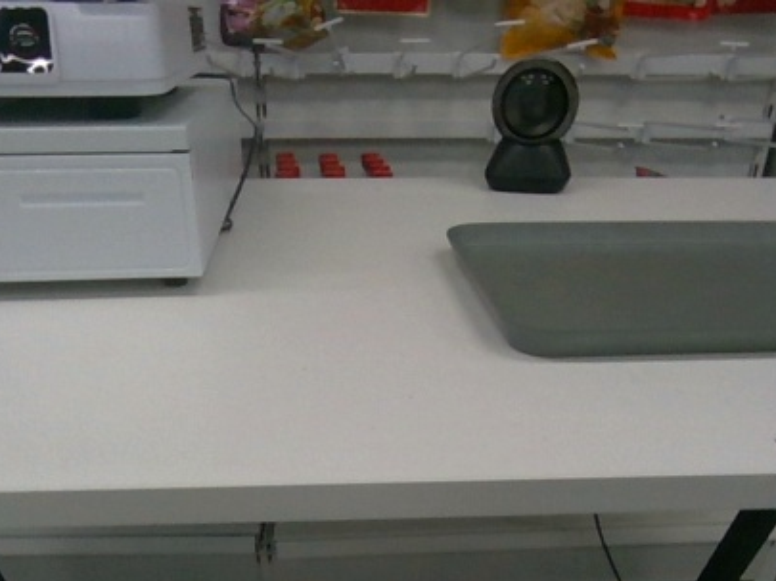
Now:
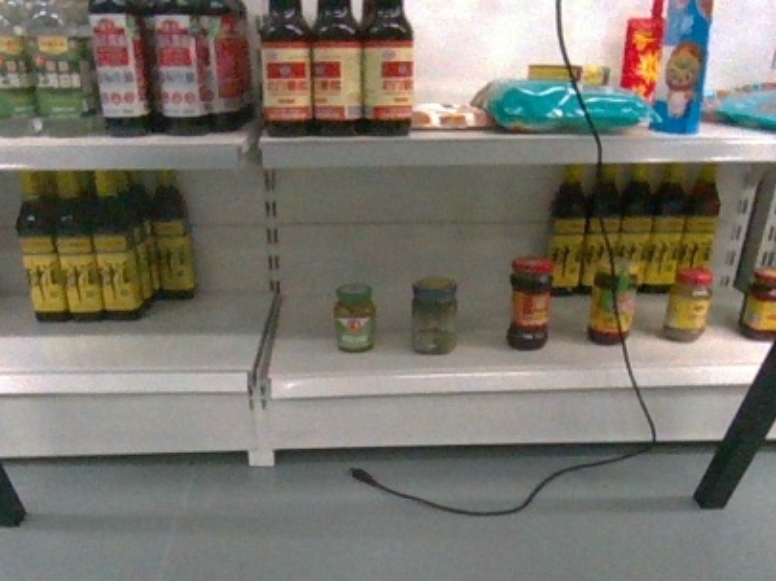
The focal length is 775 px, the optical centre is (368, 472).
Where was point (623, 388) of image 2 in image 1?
[594, 545]
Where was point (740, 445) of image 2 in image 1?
out of view
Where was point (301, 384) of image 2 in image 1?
[303, 544]
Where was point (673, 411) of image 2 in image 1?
[641, 558]
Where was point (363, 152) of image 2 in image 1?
hidden
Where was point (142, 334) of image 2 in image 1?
hidden
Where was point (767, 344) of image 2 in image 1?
hidden
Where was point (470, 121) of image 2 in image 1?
hidden
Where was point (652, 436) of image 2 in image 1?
out of view
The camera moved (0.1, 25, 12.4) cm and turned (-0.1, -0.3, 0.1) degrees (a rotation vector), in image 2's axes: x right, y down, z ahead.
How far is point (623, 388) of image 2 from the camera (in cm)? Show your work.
In image 1: (594, 545)
Lens distortion: small
With the camera's turn undone = (594, 545) rotated by (0.1, 0.3, -0.1) degrees = (598, 543)
Shift in y = 543 - 388 = 155 px
Pixels from centre = 543 - 472 = 71 px
Depth = (focal length * move down - pixels from centre * move ahead) / shift = (775 * 25 - 71 * 12.4) / 155 = (19375 - 880.4) / 155 = 18494.6 / 155 = 119.3 cm
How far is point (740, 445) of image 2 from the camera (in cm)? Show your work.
In image 1: out of view, so can't triangulate
Depth by eye ~ 106.9 cm
